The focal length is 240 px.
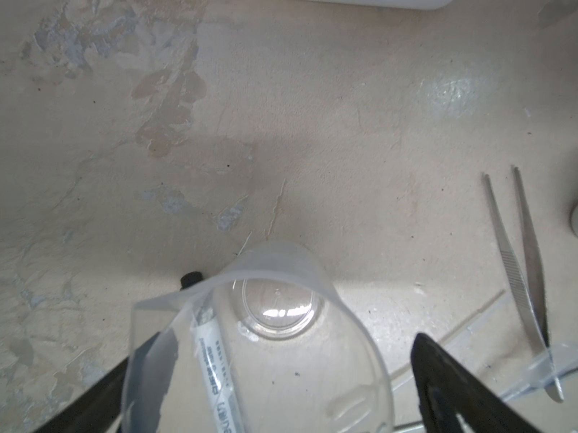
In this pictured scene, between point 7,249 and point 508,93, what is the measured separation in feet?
1.135

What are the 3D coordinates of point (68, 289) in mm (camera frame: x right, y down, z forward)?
(-148, 46, 167)

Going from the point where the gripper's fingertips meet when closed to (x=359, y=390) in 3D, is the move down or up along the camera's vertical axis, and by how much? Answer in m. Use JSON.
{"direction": "down", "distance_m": 0.060}

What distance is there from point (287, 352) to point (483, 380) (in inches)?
5.15

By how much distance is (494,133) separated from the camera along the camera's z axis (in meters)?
0.155

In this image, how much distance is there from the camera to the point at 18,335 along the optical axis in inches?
6.66

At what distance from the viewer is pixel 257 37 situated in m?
0.155

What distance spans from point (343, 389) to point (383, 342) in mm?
40

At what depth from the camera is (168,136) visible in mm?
160

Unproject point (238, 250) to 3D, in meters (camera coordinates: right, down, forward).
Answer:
(-0.033, 0.021, 0.162)

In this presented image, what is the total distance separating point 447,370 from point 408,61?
162 mm

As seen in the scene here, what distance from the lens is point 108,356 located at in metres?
0.168

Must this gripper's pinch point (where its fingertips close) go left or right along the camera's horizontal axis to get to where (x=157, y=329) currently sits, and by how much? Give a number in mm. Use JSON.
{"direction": "left", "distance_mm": 87}

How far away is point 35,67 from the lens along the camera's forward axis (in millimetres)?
160

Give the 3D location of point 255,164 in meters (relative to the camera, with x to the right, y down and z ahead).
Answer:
(-0.022, -0.032, 0.159)

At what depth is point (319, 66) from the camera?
155mm

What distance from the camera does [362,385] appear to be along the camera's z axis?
0.539 feet

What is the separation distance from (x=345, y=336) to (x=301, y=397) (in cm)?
4.8

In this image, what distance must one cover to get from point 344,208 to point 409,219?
0.044m

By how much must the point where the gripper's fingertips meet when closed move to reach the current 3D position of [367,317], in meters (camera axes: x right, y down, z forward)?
(0.052, 0.014, 0.067)

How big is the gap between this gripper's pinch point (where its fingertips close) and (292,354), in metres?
0.079

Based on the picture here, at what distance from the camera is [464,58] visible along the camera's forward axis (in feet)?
0.502
